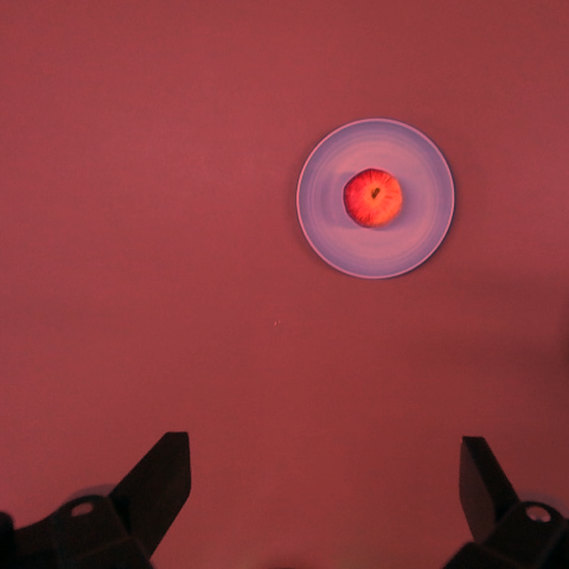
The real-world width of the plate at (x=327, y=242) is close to 200 mm.
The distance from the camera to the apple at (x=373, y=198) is 532 mm.
